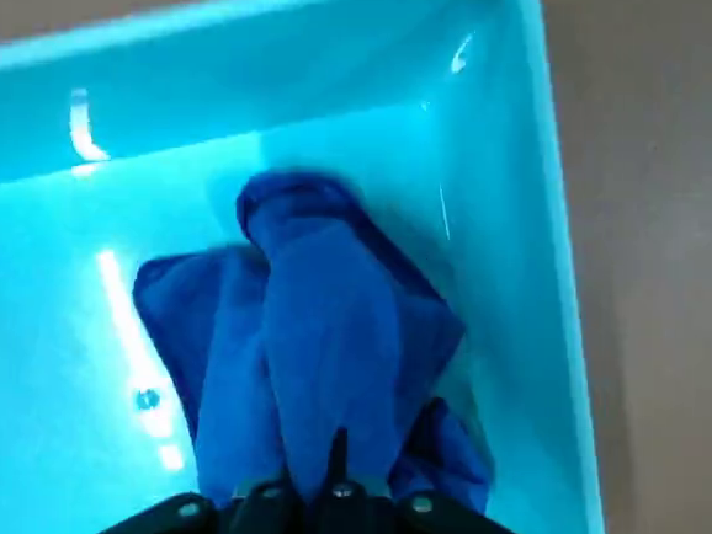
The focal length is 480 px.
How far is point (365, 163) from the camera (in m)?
0.209
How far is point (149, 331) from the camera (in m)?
0.210
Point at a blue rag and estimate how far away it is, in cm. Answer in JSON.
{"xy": [307, 331], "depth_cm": 14.8}
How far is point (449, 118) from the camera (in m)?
0.194
